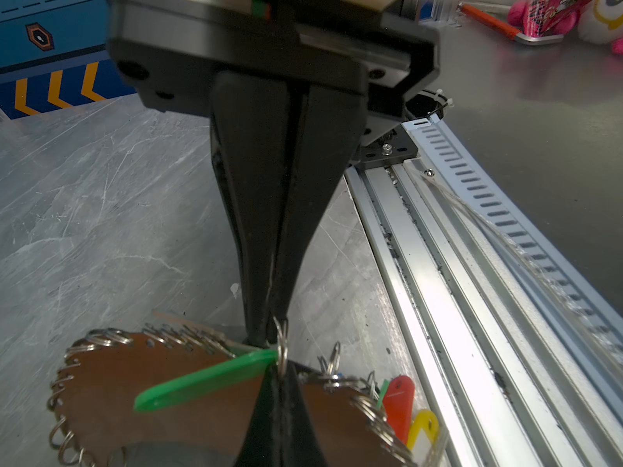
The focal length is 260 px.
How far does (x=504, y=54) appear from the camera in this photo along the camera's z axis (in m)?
0.439

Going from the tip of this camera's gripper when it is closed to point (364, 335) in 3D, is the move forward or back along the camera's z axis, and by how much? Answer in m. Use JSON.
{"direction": "forward", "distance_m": 0.099}

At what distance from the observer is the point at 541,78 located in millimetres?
385

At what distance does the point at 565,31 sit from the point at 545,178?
0.325 meters

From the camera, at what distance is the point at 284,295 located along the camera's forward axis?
89 millimetres

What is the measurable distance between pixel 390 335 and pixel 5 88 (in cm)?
86.9

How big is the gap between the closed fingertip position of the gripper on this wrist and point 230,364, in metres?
0.019

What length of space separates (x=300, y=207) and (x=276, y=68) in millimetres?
36

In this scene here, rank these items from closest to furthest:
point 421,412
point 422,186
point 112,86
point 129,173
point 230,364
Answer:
point 230,364 → point 421,412 → point 422,186 → point 129,173 → point 112,86

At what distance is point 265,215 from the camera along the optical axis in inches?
3.09

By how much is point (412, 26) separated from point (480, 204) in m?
0.216

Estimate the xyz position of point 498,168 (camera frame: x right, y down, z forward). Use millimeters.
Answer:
(186, -62, 288)

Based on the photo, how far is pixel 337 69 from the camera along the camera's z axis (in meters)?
0.075

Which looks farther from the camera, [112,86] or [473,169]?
[112,86]

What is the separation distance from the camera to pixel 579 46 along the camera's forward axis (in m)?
0.426

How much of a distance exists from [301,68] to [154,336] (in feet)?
0.360

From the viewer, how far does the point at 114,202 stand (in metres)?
0.295

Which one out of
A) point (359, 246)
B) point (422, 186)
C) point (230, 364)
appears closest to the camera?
point (230, 364)

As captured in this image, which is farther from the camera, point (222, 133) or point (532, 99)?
point (532, 99)

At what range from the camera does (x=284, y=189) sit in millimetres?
81

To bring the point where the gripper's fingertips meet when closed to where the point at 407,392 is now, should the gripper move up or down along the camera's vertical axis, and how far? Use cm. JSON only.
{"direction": "down", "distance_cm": 3.9}

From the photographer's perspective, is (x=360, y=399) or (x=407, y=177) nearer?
(x=360, y=399)

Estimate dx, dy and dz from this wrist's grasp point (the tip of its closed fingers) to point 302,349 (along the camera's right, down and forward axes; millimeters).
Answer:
(5, 28, 94)

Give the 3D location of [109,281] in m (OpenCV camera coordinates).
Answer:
(-0.192, 0.043, 0.228)

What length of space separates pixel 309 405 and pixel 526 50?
569 millimetres

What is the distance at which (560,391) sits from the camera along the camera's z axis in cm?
17.2

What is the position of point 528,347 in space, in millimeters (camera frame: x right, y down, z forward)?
(136, 68, 187)
